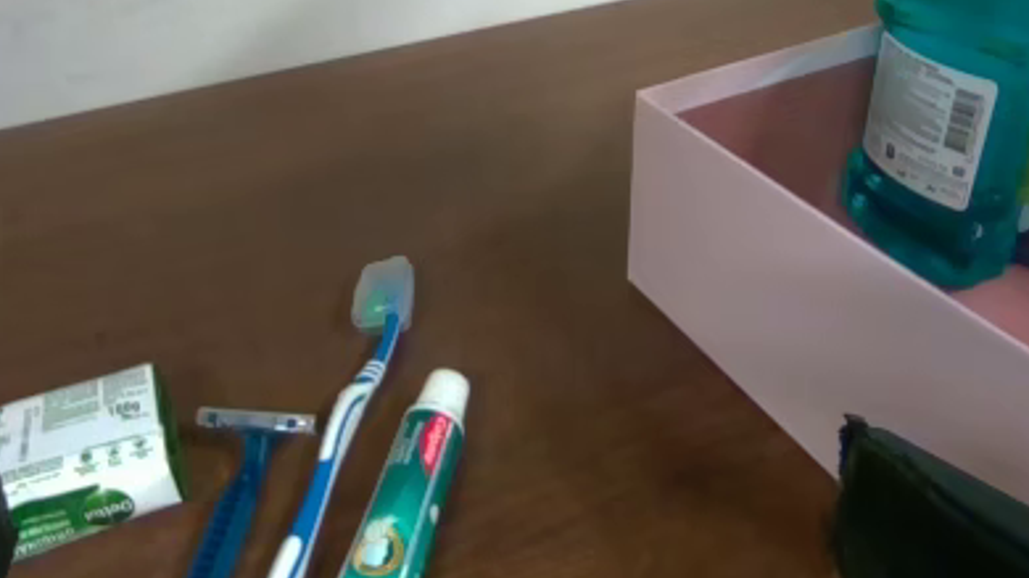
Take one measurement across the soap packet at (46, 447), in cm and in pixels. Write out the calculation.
Actual span ≈ 5.4 cm
Edges: (30, 398), (77, 540)
Apparent span = √((77 - 30)² + (540 - 398)²) = 150 px
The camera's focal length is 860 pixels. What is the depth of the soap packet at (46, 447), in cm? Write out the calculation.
Distance from the camera = focal length · actual span / apparent span = 860 · 5.4 / 150 = 31.0 cm
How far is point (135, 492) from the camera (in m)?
0.29
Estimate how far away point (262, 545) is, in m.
0.28
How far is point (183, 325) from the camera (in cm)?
38.8
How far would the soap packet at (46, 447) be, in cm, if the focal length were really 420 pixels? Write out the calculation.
Distance from the camera = focal length · actual span / apparent span = 420 · 5.4 / 150 = 15.1 cm
